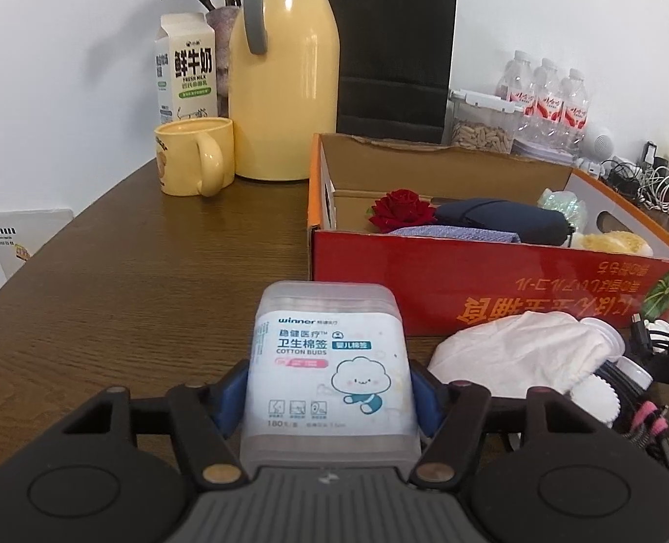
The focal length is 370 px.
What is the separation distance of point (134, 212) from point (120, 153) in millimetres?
433

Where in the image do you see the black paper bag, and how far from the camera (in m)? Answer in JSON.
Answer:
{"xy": [390, 45], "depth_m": 0.459}

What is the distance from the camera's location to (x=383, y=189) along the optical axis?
0.396 m

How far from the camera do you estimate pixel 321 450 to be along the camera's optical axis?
0.343 feet

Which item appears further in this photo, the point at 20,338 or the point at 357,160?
the point at 357,160

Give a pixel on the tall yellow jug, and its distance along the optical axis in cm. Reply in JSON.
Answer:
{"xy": [284, 84], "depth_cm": 36.8}

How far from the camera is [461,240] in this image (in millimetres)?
175

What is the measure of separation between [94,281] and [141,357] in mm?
106

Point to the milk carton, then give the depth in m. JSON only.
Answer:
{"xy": [186, 74], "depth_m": 0.423}

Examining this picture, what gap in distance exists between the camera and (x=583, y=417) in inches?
2.79

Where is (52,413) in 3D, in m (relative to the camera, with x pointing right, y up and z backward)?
(-0.156, -0.077, -0.145)

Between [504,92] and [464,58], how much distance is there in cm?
9.4

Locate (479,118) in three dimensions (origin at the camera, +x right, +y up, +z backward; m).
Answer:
(0.222, 0.234, -0.492)

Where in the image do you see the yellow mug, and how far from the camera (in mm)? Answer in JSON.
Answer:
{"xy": [193, 162], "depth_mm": 363}

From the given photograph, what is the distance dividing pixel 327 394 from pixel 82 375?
0.156 meters

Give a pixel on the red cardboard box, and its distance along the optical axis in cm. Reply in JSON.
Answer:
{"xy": [478, 288], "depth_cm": 19.3}

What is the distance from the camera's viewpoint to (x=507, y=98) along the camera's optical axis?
548mm

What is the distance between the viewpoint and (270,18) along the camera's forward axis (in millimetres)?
325

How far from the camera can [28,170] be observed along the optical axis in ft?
2.171

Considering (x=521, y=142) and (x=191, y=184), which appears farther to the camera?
(x=521, y=142)

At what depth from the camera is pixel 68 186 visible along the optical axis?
694mm
